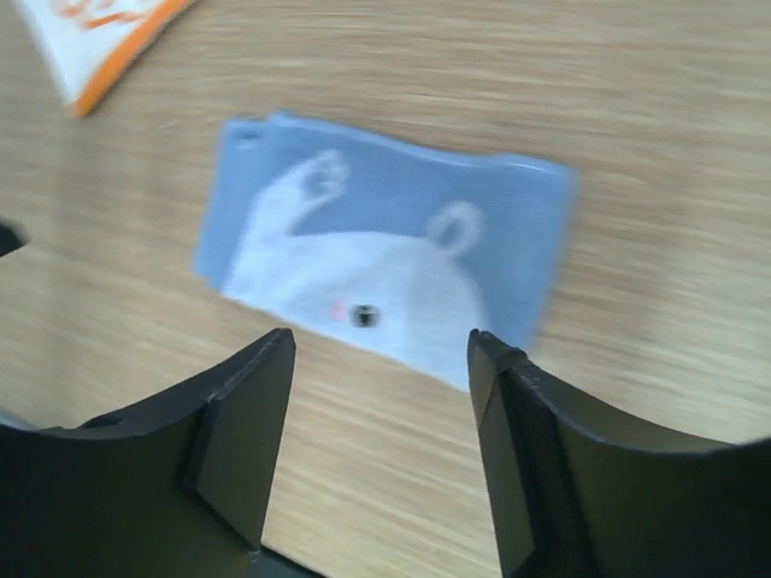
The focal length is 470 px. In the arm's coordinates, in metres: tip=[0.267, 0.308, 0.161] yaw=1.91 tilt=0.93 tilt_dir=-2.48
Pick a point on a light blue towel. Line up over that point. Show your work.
Light blue towel: at (387, 246)
Where the gripper would land: (473, 318)
Gap right in the picture ~ -0.051 m
Gap up in the picture ~ 0.041 m
Picture right, in the arm's axes = (cos(yaw), sin(yaw)) = (cos(1.91), sin(1.91)) = (-0.333, 0.943)
Picture up, in the arm's axes = (-sin(yaw), cos(yaw)) = (-0.943, -0.333)
Move = gap right * picture right + gap up * picture up = -0.051 * (-0.333, 0.943) + 0.041 * (-0.943, -0.333) = (-0.022, -0.062) m
Target = tip + move = (0.267, 0.308) + (-0.022, -0.062) = (0.245, 0.246) m
Length of the move = sqrt((-0.022)**2 + (-0.062)**2) = 0.066 m
Lined up before the move (within 0.02 m)? 0.066 >= 0.02, so no
